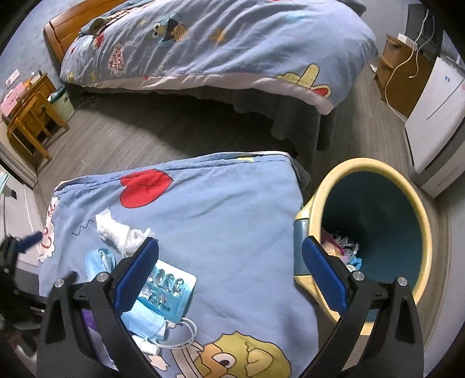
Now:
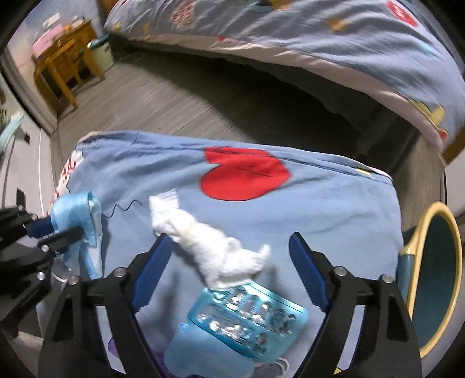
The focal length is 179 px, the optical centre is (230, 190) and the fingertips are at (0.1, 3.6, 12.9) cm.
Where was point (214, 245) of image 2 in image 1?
[120, 234]
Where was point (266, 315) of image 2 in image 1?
[162, 279]
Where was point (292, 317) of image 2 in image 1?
[180, 280]
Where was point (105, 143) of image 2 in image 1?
[70, 188]
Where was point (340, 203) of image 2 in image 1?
[213, 190]
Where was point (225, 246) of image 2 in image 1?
[132, 234]
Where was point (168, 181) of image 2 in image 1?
[104, 203]
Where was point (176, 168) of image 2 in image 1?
[107, 194]
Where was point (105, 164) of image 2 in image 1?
[71, 201]
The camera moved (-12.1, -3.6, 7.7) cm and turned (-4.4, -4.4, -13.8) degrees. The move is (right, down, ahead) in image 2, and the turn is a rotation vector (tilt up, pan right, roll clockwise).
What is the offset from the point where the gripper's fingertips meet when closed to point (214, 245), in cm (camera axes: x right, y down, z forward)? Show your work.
In image 1: (120, 234)
Lens distortion: too large to triangulate
Depth by eye ≈ 13.0 cm
Right of the camera = (x − centre x) × depth / focal length = (214 − 230) × 13.0 / 179 = -1.2 cm
Down from the camera = (y − centre y) × depth / focal length = (245 − 190) × 13.0 / 179 = 4.0 cm
From the fingertips = (right, down, depth) − fingertips = (-1.2, 4.0, 13.0) − (0.1, 3.6, 12.9) = (-1.3, 0.4, 0.1) cm
Between the fingers? yes
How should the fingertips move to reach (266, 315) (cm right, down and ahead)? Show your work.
In image 1: (162, 279)
Lens distortion: too large to triangulate
Depth by eye ≈ 12.5 cm
Right of the camera ≈ 3.1 cm
Down from the camera ≈ 10.8 cm
From the fingertips = (right, down, depth) − fingertips = (3.1, 10.8, 12.5) − (0.1, 3.6, 12.9) = (3.0, 7.2, -0.4) cm
Between the fingers? no
